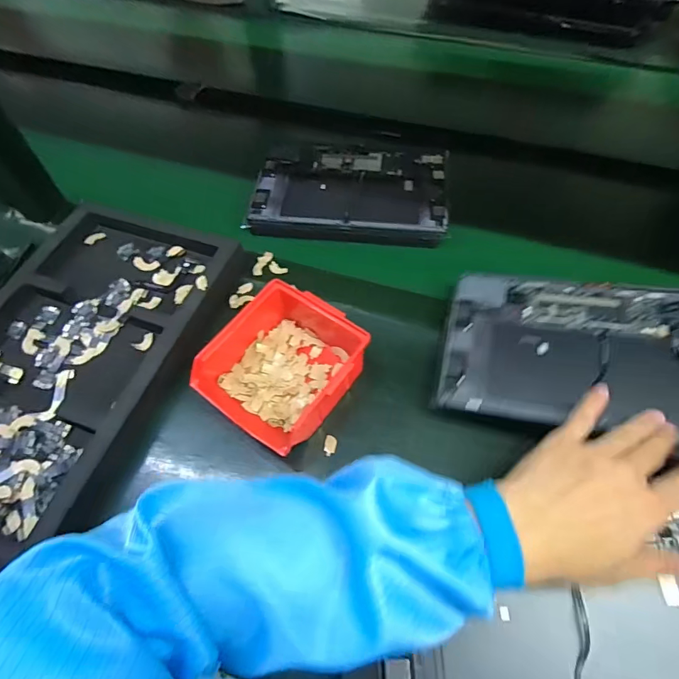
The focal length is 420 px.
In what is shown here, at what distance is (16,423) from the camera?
0.414 metres

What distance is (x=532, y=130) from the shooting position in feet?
3.332

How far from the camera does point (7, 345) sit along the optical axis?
0.465 metres

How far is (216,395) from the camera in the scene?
1.336 ft

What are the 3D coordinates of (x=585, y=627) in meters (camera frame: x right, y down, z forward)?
(0.172, 0.201, 0.291)

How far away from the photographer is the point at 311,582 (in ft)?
0.733

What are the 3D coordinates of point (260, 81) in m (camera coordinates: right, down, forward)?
(-0.195, -0.641, 1.053)

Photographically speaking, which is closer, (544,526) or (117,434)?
(544,526)

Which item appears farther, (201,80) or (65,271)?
(201,80)

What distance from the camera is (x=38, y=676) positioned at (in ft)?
0.564

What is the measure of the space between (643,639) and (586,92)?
3.351 feet

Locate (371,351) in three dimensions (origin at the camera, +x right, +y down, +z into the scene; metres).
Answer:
(0.034, 0.013, 0.444)

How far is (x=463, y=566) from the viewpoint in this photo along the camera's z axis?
218mm

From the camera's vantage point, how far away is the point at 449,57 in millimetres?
1000

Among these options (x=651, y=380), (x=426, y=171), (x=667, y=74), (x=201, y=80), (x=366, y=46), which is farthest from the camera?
(x=201, y=80)

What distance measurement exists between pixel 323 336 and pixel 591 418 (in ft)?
0.867

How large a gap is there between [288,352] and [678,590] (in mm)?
372

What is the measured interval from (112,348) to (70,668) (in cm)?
33.1

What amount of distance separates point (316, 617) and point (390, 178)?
52.1cm

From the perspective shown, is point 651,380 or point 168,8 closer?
point 651,380

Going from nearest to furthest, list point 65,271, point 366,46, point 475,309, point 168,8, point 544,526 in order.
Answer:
point 544,526, point 475,309, point 65,271, point 366,46, point 168,8

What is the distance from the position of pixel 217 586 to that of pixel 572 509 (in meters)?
0.208

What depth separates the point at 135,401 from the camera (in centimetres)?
39.8
